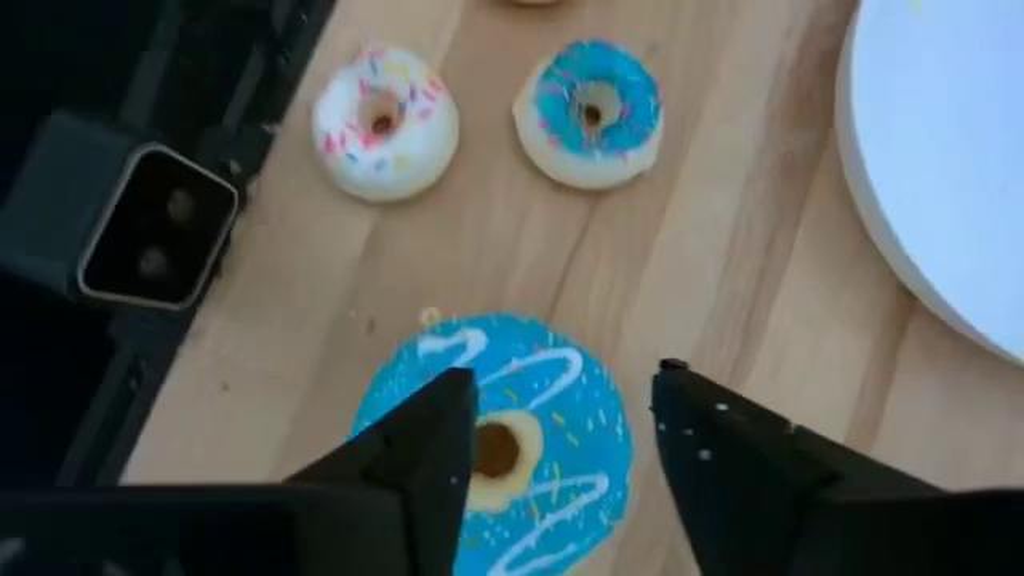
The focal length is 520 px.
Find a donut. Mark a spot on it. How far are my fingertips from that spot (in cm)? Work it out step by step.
Where the fingertips would meet: pixel (563, 378), depth ≈ 10.9 cm
Donut: pixel (588, 117), depth ≈ 16.1 cm
Forward = object depth − fingertip depth = 16.1 − 10.9 = 5.2 cm
Right of the fingertips ≈ 1.3 cm
Down from the fingertips ≈ -7.2 cm
Total distance = √(forward² + right² + down²) = √(5.2² + 1.3² + (-7.2)²) = 9.0 cm
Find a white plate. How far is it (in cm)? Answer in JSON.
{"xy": [930, 93], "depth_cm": 17.0}
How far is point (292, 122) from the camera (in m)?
0.170
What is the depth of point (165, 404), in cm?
16.2
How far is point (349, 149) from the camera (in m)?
0.157
